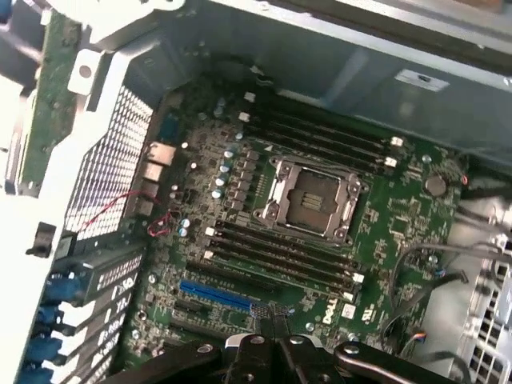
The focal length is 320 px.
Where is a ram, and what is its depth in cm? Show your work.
Pixel: (47, 95)
Opposite edges: (41, 184), (68, 19)
Apparent span = √((68 - 41)² + (184 - 19)²) = 167 px
Actual span ≈ 14.9 cm
Distance = focal length × actual span / apparent span = 320 × 14.9 / 167 = 28.6 cm
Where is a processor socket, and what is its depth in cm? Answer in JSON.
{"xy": [309, 200], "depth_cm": 31.5}
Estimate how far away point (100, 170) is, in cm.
21.9
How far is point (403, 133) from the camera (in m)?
0.32
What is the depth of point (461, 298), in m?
0.33
